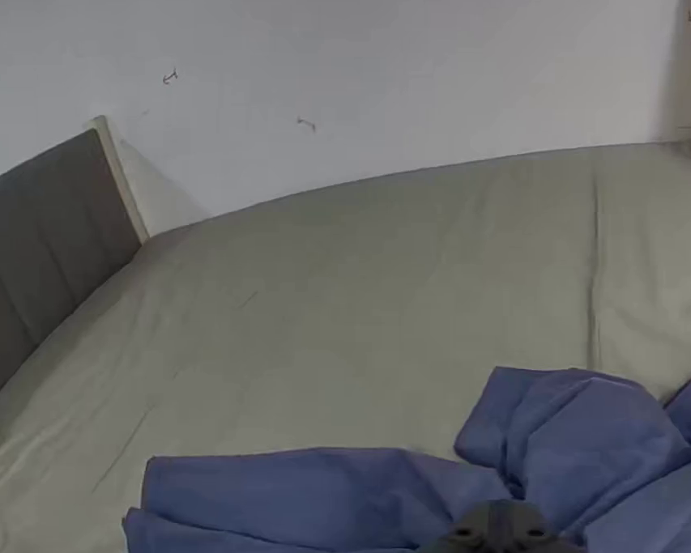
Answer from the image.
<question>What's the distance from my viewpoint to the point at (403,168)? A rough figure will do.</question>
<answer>1.09 meters</answer>
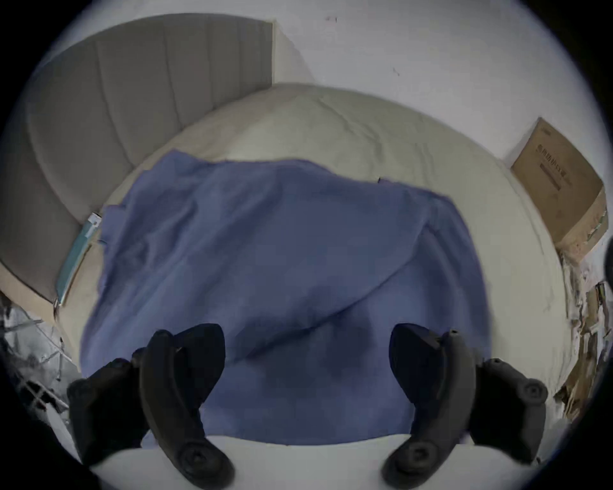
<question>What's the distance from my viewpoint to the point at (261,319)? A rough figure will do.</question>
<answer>0.12 meters</answer>
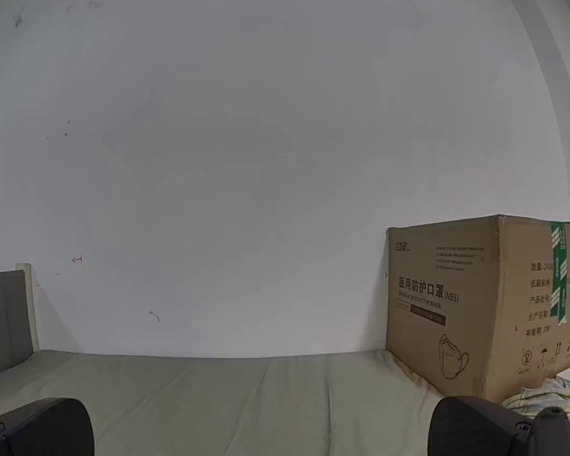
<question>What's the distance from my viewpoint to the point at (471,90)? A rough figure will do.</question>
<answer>1.23 meters</answer>
